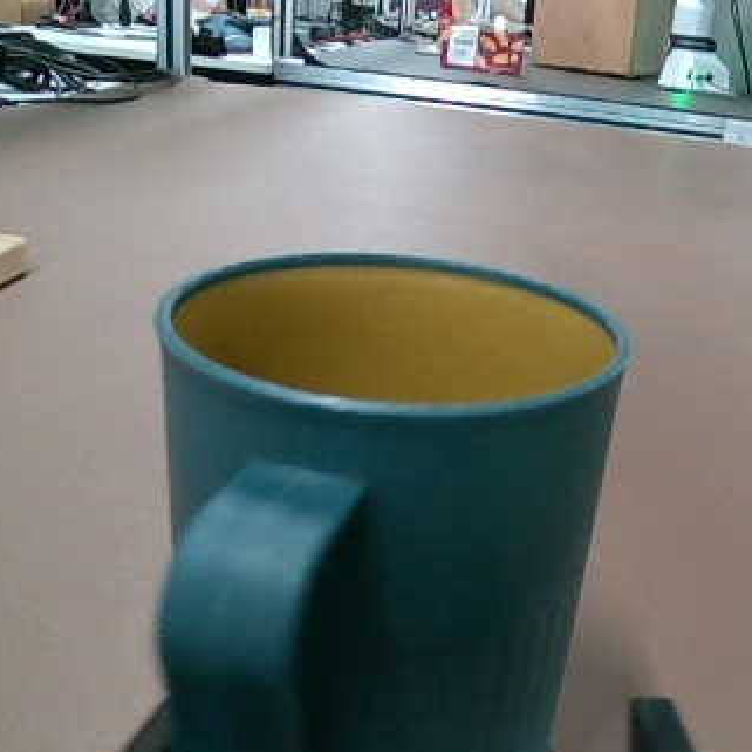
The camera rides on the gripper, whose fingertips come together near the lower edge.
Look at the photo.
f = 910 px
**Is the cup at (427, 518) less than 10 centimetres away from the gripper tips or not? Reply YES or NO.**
YES

